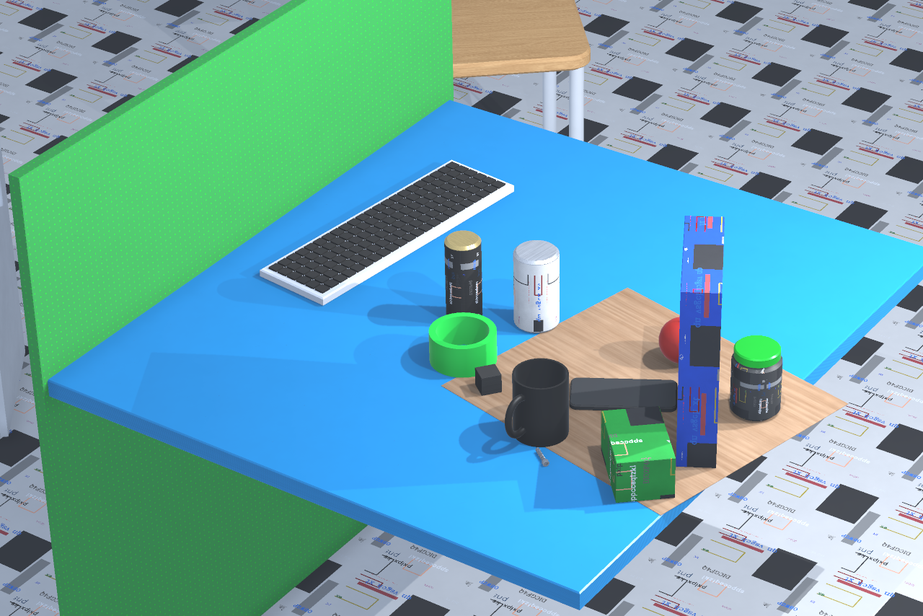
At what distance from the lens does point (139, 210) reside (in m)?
4.152

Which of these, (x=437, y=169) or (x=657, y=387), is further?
(x=437, y=169)

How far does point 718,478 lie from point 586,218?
709 millimetres

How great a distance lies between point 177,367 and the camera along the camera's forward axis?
161.75 inches

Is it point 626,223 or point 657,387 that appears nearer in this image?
point 657,387

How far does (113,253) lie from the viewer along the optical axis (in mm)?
4130

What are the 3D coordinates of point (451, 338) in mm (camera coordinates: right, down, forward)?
(-15, 44, 4134)

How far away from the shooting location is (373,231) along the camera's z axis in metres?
4.387

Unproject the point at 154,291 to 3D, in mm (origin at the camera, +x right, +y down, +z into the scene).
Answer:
(-451, -25, 4240)

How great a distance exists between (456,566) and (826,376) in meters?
0.882

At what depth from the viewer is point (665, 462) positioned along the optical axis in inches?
149.03

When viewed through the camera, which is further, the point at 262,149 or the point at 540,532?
the point at 262,149

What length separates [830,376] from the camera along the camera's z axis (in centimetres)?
532.9

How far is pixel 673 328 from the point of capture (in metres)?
4.060

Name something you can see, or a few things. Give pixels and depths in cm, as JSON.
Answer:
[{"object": "cube", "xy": [488, 379], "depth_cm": 402.0}]

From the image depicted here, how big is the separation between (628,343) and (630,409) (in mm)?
271

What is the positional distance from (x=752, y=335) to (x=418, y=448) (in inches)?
19.03

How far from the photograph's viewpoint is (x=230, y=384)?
4070mm
